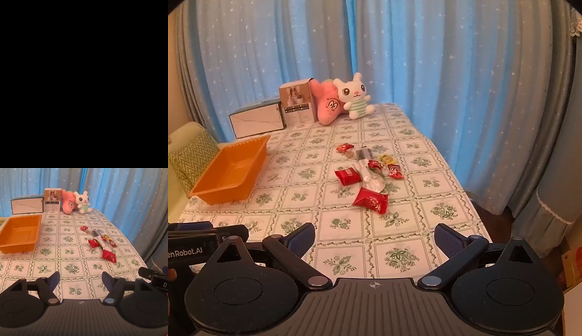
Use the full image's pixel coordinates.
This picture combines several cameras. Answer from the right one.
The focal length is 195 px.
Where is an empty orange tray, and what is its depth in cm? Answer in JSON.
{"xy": [222, 194], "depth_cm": 38.4}
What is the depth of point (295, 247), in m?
0.096
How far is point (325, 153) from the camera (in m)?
0.574
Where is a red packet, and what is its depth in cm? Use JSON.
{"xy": [371, 201], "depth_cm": 37.3}
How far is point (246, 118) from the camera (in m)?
0.707
